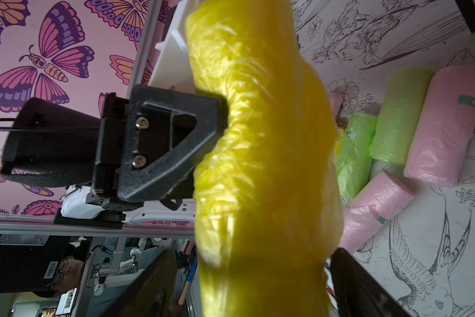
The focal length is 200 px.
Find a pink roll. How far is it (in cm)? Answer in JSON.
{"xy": [443, 133], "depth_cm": 24.6}
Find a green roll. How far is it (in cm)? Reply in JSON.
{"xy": [397, 119], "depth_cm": 29.4}
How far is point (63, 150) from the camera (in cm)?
15.9
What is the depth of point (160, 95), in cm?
11.1
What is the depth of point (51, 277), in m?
0.652
